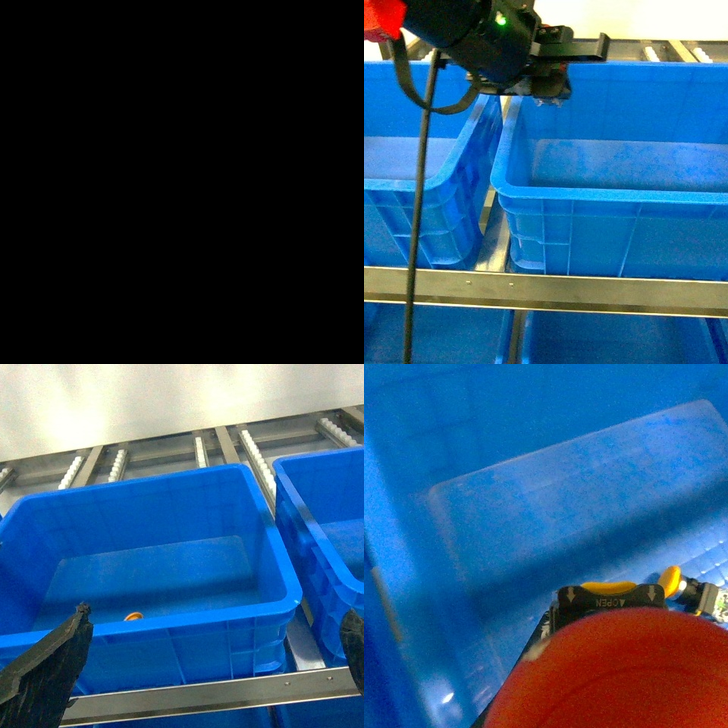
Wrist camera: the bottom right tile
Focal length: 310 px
Depth check: which is nearer the camera, the yellow button at (673,581) or the red button at (643,671)?
[A] the yellow button
[B] the red button
-> B
What's the distance from my viewpoint to pixel (625,548)?
[A] 18 cm
[B] 32 cm
-> B
Distance from camera: which is greater, pixel (412,378) or pixel (528,412)?
[A] pixel (412,378)
[B] pixel (528,412)
-> B
How far away does pixel (711,617) sit from the point where this was shot?
[A] 8 cm
[B] 4 cm
[C] 15 cm
[D] 28 cm
-> D
